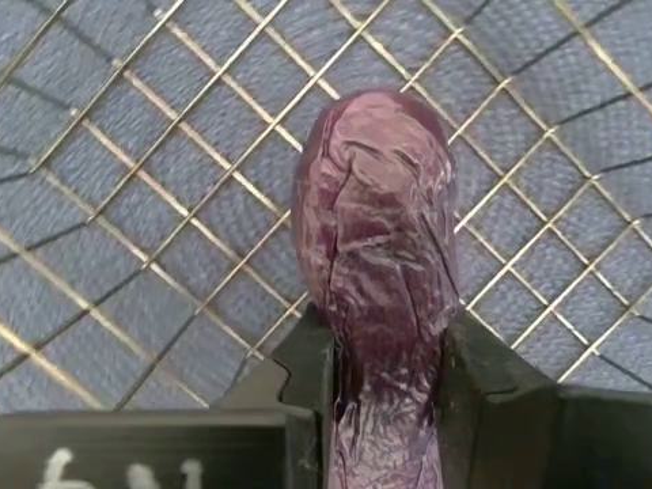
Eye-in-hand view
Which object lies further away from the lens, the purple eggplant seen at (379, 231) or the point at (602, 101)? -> The point at (602, 101), I'd say.
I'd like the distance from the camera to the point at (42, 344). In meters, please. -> I'd say 0.185 m.
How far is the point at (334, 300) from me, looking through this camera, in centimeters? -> Maybe 8.8 cm.
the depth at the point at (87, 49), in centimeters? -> That's 17.0 cm.
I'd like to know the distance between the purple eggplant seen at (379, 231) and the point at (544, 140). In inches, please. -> ~5.4 in
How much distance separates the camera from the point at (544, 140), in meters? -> Its depth is about 0.186 m.
